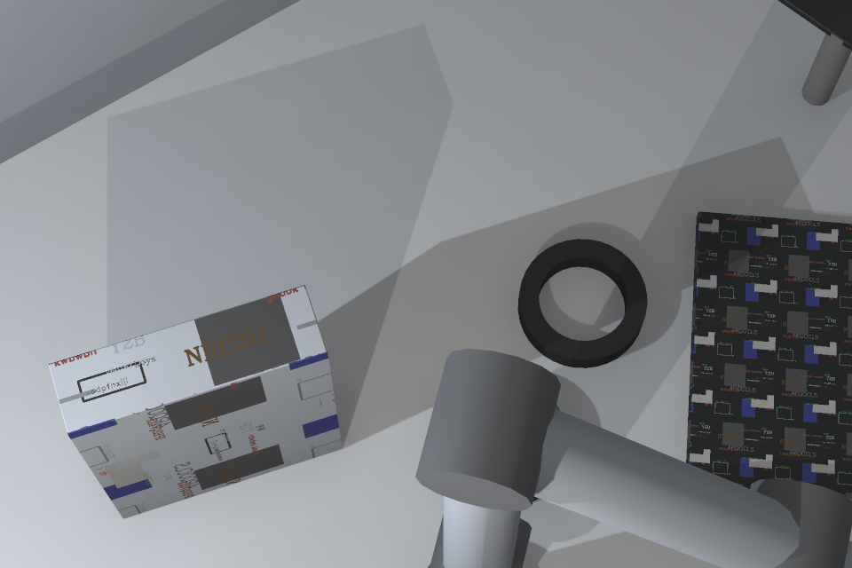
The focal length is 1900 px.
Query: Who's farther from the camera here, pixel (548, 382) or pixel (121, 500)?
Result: pixel (121, 500)
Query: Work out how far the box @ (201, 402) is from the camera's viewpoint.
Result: 137 cm
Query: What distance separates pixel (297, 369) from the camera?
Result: 137 cm
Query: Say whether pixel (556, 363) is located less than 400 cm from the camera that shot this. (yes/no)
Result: yes
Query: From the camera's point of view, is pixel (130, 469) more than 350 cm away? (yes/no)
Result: no
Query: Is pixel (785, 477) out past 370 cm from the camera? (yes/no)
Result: no
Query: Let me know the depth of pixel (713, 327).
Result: 163 cm
